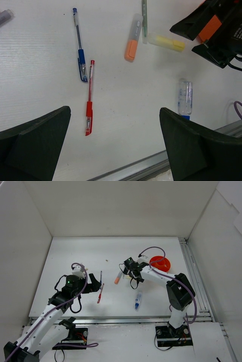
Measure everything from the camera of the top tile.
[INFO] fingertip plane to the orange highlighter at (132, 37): 23.4cm
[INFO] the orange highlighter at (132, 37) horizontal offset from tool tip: right: 3.4cm
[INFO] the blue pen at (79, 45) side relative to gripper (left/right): left
